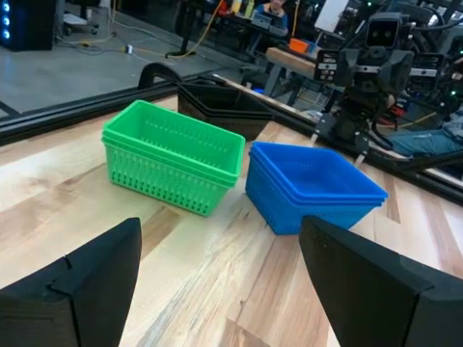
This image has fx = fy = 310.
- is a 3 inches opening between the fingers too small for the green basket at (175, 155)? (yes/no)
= Yes.
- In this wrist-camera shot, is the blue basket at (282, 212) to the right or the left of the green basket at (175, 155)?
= right
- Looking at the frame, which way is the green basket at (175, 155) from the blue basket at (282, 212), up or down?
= up
